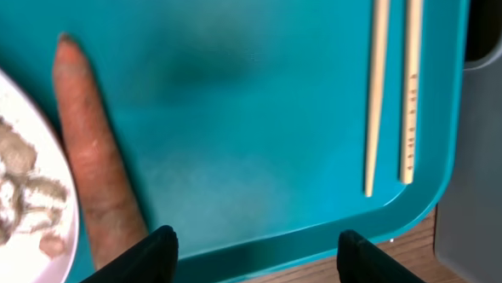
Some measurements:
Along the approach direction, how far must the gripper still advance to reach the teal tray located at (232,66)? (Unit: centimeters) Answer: 7.9 centimeters ahead.
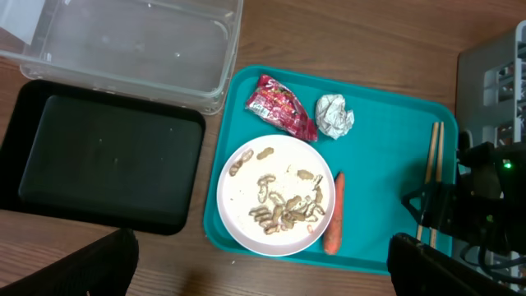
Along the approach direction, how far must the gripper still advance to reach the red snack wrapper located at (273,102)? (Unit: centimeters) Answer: 35.4 centimeters ahead.
